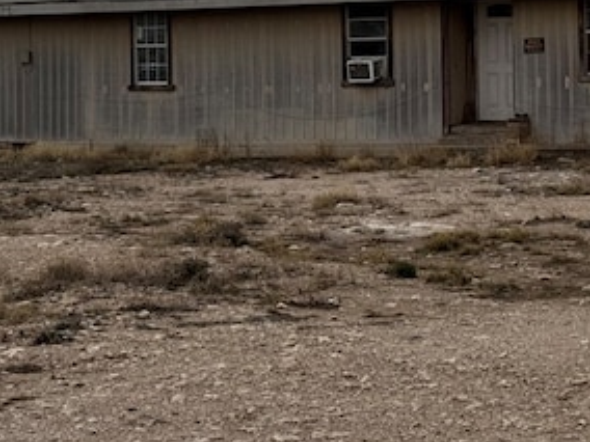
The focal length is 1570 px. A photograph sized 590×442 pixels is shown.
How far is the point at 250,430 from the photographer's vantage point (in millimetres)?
6178

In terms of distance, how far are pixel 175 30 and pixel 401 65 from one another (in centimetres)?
380

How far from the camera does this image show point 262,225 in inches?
514

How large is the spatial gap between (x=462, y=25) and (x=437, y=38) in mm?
476

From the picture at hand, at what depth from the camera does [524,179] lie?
1713 cm

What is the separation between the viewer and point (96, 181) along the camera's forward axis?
18471mm

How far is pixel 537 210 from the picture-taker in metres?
13.7

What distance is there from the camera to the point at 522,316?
27.6 feet

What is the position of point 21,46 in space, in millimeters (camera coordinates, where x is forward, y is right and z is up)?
(24922, -4278, 2748)

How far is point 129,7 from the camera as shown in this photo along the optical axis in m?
23.2

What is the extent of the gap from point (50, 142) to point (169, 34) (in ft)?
8.81

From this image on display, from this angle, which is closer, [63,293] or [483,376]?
[483,376]

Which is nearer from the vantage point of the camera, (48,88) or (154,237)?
(154,237)

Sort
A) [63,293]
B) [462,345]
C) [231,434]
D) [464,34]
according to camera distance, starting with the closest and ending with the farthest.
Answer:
[231,434] < [462,345] < [63,293] < [464,34]

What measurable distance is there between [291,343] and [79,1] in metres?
16.8

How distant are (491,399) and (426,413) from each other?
0.35m

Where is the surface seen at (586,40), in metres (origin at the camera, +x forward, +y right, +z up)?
(20.22, 3.82, 2.36)

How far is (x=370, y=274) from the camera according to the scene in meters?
9.95

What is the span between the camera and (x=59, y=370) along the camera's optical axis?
7.43 m

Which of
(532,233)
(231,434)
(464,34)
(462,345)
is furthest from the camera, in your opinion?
(464,34)

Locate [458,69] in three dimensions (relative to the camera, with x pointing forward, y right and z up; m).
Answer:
(21.45, 2.24, 2.09)

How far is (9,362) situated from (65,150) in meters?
15.9

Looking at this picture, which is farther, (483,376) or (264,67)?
(264,67)
